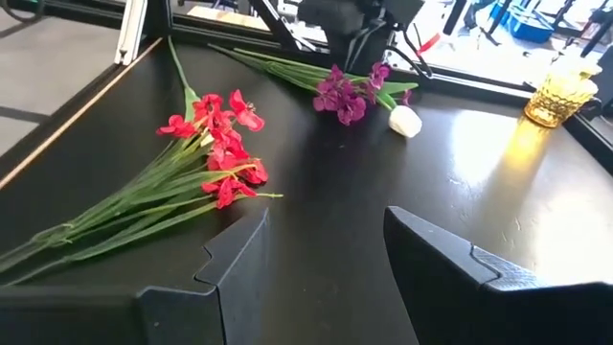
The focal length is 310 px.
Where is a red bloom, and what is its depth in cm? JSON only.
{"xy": [250, 120], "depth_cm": 26.2}
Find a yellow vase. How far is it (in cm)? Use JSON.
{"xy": [567, 90], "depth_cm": 48.8}
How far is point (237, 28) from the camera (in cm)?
54.3
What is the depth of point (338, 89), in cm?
41.7
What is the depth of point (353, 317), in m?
0.227
